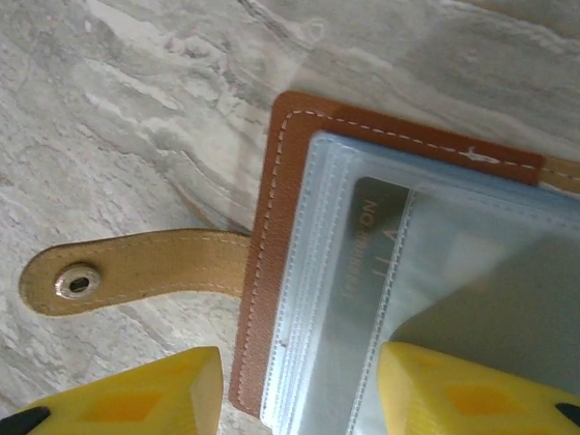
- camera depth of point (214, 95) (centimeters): 10.3
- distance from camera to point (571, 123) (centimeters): 7.4
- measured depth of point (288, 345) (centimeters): 10.9
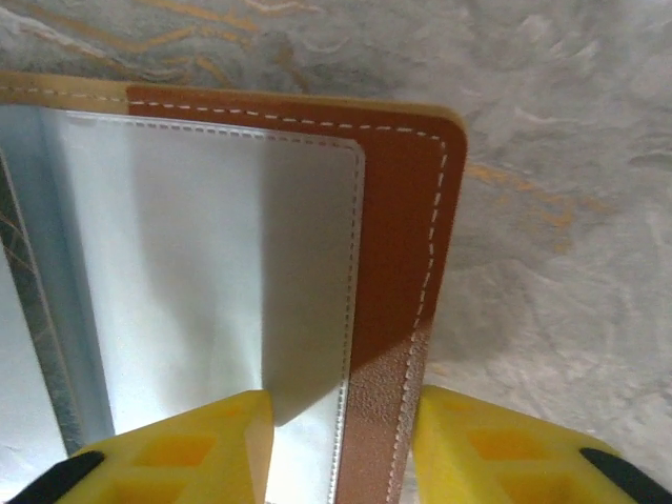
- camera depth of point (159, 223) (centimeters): 8.0
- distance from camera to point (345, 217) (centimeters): 7.0
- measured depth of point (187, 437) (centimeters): 7.1
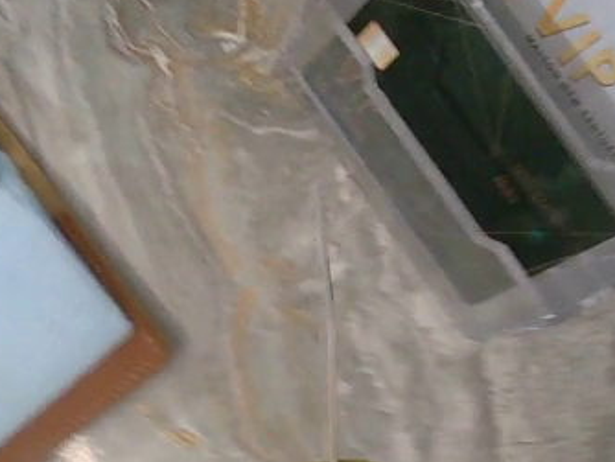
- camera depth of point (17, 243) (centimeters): 22.1
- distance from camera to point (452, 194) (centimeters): 18.5
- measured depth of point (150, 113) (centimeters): 22.8
